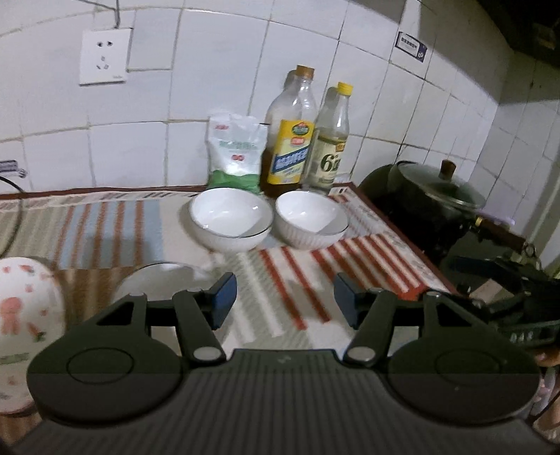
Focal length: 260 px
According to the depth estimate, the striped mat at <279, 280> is 35.9 centimeters from the camera.
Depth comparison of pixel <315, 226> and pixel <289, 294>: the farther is pixel <315, 226>.
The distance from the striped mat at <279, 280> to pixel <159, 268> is 16.5 centimeters.
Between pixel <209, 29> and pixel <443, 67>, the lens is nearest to pixel <209, 29>.
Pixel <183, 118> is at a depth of 41.9 centimeters.
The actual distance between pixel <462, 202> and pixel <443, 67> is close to 42.1 centimeters.
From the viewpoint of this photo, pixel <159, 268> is 25.9 centimeters away.
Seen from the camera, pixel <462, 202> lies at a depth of 47.1 centimeters.
